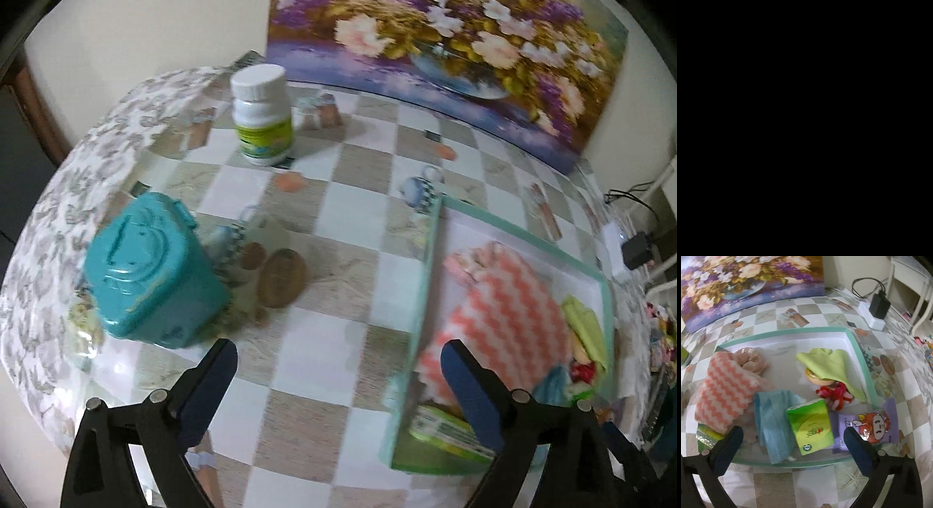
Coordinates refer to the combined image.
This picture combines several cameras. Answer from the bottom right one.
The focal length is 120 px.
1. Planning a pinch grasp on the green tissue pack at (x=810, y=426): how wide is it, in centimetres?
4.6 cm
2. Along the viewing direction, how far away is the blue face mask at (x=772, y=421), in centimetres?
13.8 cm
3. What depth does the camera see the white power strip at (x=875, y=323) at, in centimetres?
22.9 cm
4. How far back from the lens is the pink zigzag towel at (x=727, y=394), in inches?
5.9 in
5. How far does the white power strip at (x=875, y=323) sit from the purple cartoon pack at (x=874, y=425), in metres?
0.280 m
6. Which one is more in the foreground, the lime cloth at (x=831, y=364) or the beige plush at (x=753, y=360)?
the lime cloth
